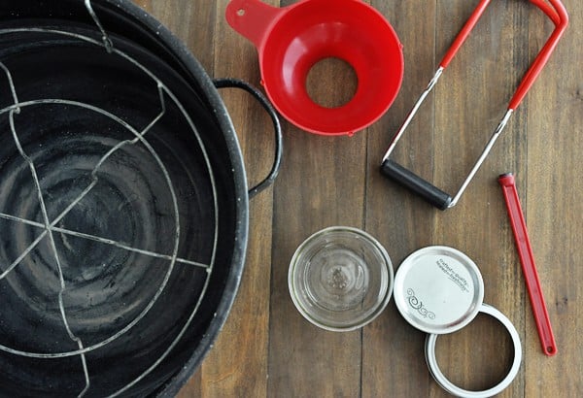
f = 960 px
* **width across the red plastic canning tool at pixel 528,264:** 0.4 inches
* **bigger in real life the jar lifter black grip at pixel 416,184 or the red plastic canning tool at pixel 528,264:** the red plastic canning tool
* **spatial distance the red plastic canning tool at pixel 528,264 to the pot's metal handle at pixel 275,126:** 10.4 inches
